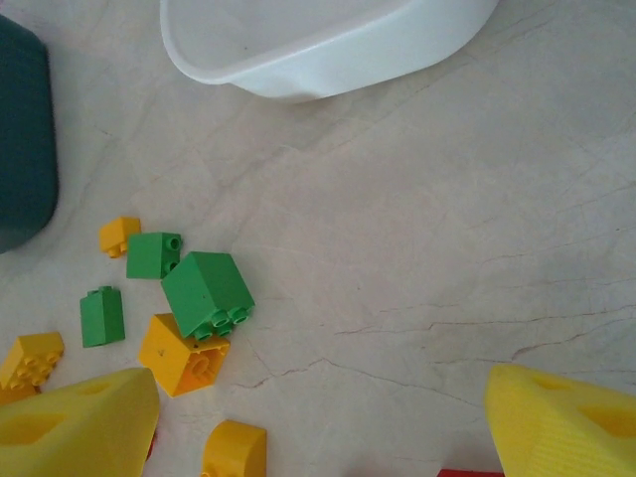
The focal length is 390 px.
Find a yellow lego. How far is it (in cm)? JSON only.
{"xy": [184, 365], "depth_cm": 21.5}
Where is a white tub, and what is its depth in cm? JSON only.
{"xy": [296, 50], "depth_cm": 14.9}
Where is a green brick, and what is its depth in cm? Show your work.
Position in the image: (153, 252)
Endpoints: (154, 233), (154, 278)
Apparent size = 278 - 233 = 45 px
Actual size ~ 3.1 cm
Distance from the camera = focal length * actual size / apparent size = 390 * 3.1 / 45 = 26.9 cm
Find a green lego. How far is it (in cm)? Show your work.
Position in the image: (209, 297)
Endpoints: (186, 255), (225, 334)
Apparent size = sqrt((225 - 186)**2 + (334 - 255)**2) = 88 px
Actual size ~ 5.1 cm
Distance from the camera = focal length * actual size / apparent size = 390 * 5.1 / 88 = 22.6 cm
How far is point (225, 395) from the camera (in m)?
0.238
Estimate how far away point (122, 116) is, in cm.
32.1
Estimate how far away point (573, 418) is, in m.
0.064
